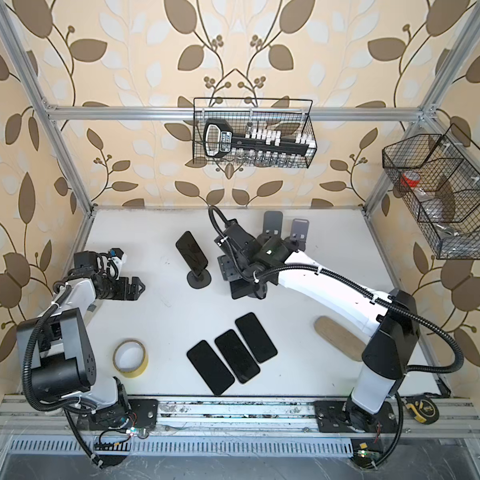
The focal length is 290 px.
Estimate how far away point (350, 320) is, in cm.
49.6
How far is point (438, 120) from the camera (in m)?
0.887
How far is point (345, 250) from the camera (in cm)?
110.1
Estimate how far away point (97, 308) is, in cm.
94.3
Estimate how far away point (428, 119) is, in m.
0.891
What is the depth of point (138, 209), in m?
1.221
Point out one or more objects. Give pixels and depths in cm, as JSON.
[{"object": "yellow tape roll", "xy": [131, 374], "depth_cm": 83.0}, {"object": "black handled tool in basket", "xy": [220, 139], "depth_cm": 85.6}, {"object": "back wire basket", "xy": [276, 133], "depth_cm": 82.5}, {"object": "side wire basket", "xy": [467, 209], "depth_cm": 74.3}, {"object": "yellow black tape measure", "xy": [426, 411], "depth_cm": 73.6}, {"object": "red cap plastic bottle", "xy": [410, 179], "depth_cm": 89.1}]
